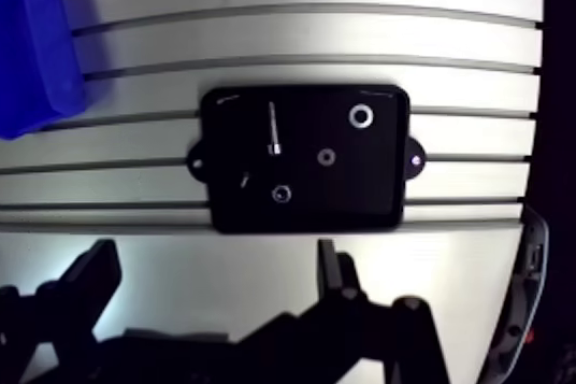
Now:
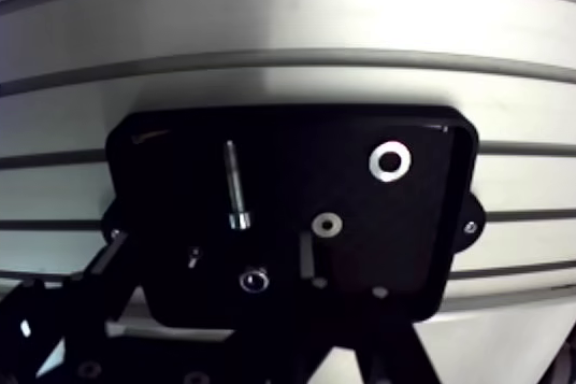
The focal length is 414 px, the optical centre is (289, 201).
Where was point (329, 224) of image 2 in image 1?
[328, 156]
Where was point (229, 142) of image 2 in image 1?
[270, 102]
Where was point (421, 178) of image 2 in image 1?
[381, 126]
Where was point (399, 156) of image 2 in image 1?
[366, 113]
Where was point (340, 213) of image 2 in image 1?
[334, 149]
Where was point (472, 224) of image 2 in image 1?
[417, 157]
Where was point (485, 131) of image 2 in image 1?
[419, 100]
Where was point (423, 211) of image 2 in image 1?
[385, 149]
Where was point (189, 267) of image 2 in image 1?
[242, 186]
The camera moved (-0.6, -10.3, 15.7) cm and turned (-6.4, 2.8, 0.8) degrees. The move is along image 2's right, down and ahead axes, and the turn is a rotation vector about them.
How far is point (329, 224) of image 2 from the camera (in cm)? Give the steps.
Same point in image 1: (328, 156)
Lens distortion: small
With the camera's turn undone = (328, 156) rotated by (6.4, -2.8, -0.8) degrees = (307, 108)
Disparity in y = 108 − 224 = -116 px
Pixels from centre = 108 − 201 = -93 px
Depth = (focal length × move down − pixels from centre × move ahead) ÷ disparity = (414 × (-10.3) − (-93) × 15.7) ÷ (-116) = (-4264.2 − (-1460.1)) ÷ (-116) = -2804.1 ÷ (-116) = 24.2 cm
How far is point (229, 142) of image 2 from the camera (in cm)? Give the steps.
Same point in image 1: (270, 102)
Lens distortion: small
With the camera's turn undone = (270, 102) rotated by (6.4, -2.8, -0.8) degrees = (247, 52)
Disparity in y = 52 − 142 = -90 px
Pixels from centre = 52 − 201 = -149 px
Depth = (focal length × move down − pixels from centre × move ahead) ÷ disparity = (414 × (-10.3) − (-149) × 15.7) ÷ (-90) = (-4264.2 − (-2339.3)) ÷ (-90) = -1924.9 ÷ (-90) = 21.4 cm
